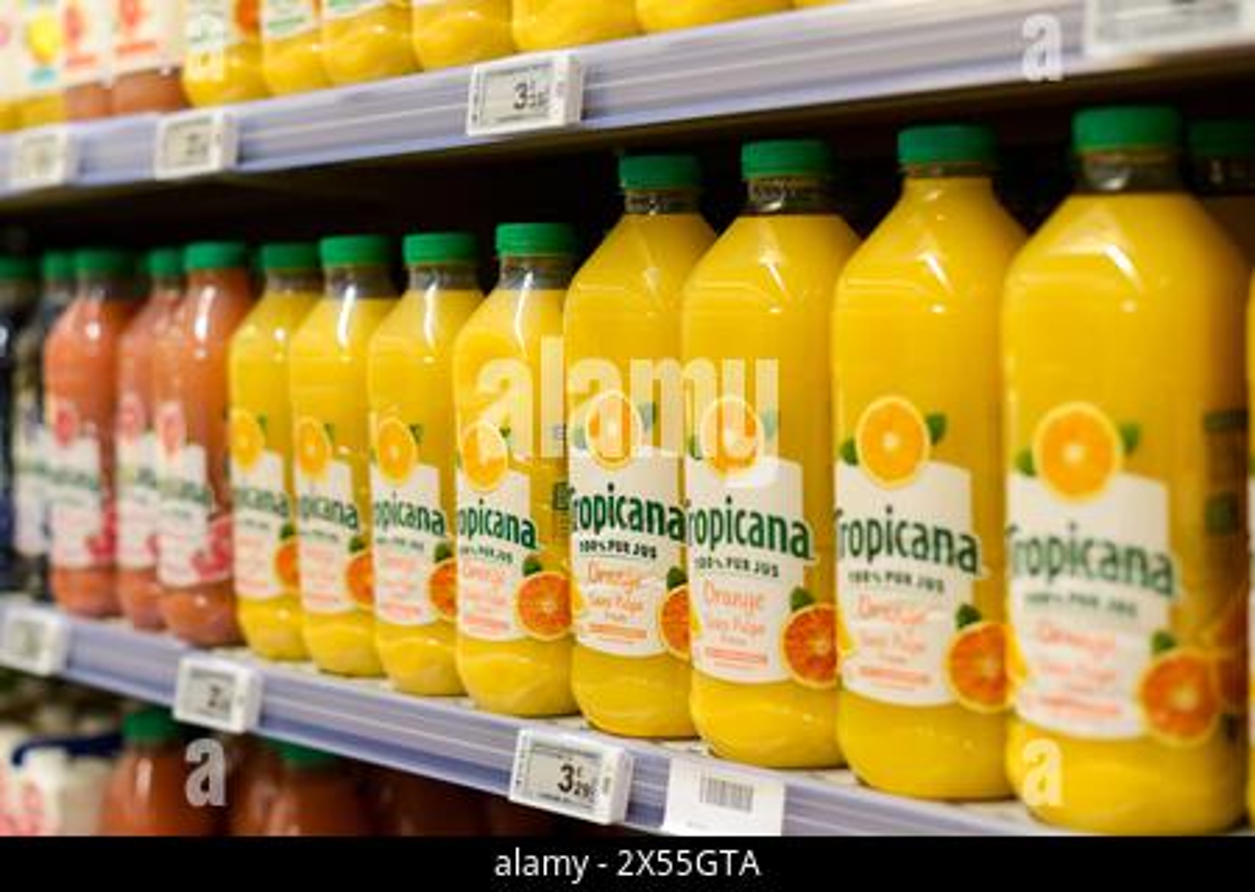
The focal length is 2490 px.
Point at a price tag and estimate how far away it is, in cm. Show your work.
Position in the image: (720, 801)
Edge pixels: (667, 795), (782, 809)
Size in pixels = sqrt((782 - 667)^2 + (809 - 795)^2) = 116 px
Physical size ≈ 4.7 cm
Depth = focal length * physical size / size in pixels = 2490 * 4.7 / 116 = 100.9 cm
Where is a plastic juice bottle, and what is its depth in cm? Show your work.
Position in the image: (1128, 497)
Edge pixels: (1128, 112), (1128, 832)
Size in pixels = 832 - 112 = 720 px
Physical size ≈ 26.0 cm
Depth = focal length * physical size / size in pixels = 2490 * 26.0 / 720 = 89.9 cm
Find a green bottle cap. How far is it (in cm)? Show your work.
Position in the image: (1125, 129)
Edge pixels: (1072, 129), (1178, 126)
Size in pixels = sqrt((1178 - 1072)^2 + (129 - 126)^2) = 106 px
Physical size ≈ 3.9 cm
Depth = focal length * physical size / size in pixels = 2490 * 3.9 / 106 = 91.6 cm
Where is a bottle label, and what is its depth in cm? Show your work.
Position in the image: (910, 567)
Edge pixels: (882, 400), (932, 703)
Size in pixels = sqrt((932 - 882)^2 + (703 - 400)^2) = 307 px
Physical size ≈ 11.8 cm
Depth = focal length * physical size / size in pixels = 2490 * 11.8 / 307 = 95.7 cm
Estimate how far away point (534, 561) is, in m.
1.110
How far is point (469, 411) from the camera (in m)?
1.121
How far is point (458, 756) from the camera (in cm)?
112.1
